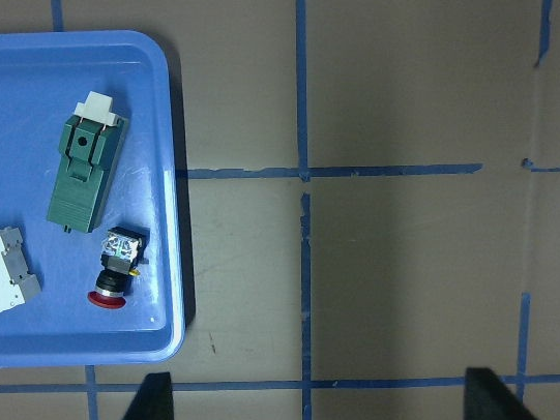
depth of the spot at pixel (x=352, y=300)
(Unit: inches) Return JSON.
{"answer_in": 20.6}

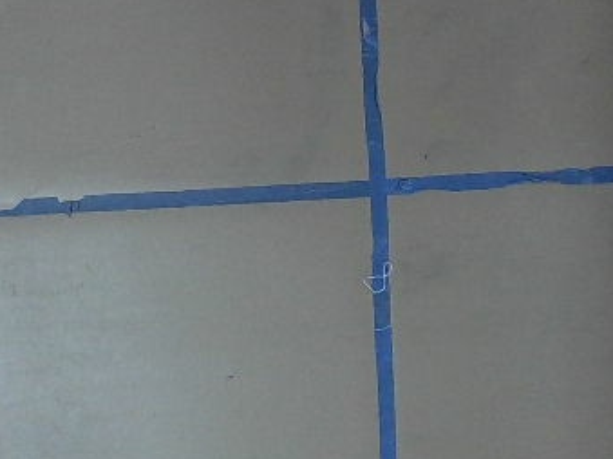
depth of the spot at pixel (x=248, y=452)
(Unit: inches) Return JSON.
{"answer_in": 20.0}

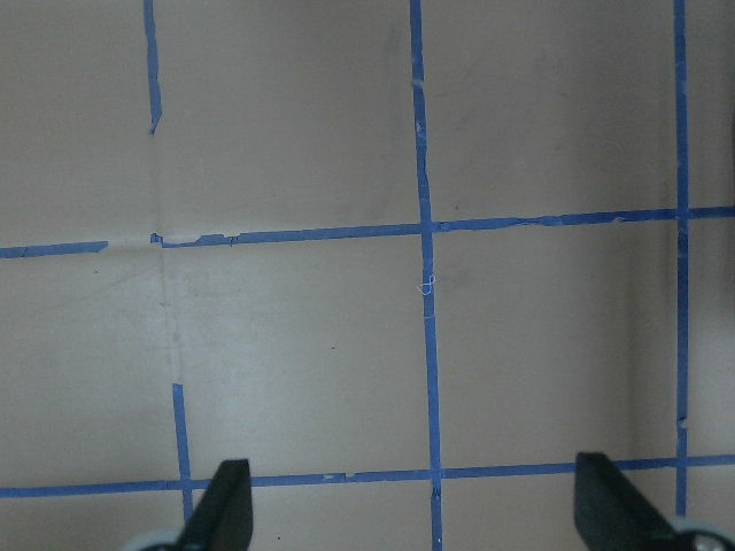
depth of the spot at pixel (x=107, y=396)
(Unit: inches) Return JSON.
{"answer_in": 20.4}

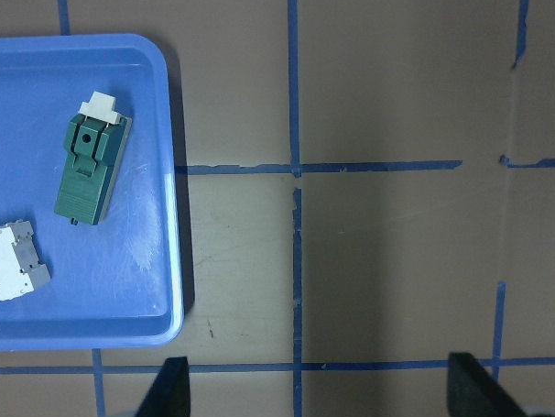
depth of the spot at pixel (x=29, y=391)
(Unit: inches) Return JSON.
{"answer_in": 20.6}

